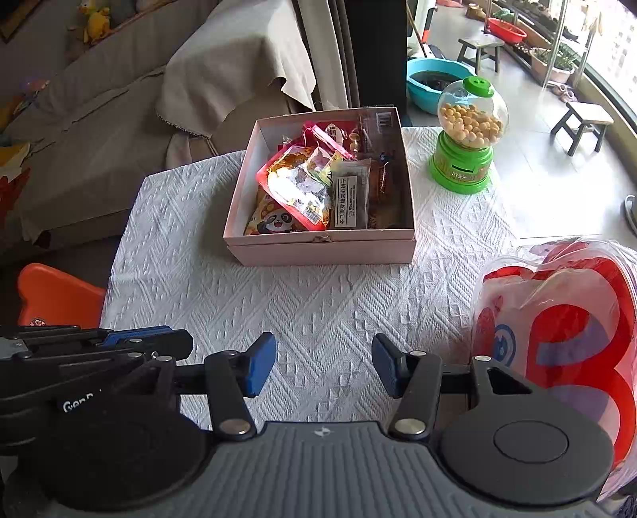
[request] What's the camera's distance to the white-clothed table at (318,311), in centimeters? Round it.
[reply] 32 cm
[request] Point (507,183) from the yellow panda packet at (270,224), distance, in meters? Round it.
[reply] 1.07 m
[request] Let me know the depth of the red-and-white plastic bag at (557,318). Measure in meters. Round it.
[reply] 0.13 m
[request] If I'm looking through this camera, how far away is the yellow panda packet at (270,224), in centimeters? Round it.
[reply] 34 cm
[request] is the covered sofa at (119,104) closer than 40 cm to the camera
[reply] nope
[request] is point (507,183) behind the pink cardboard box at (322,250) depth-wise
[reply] yep
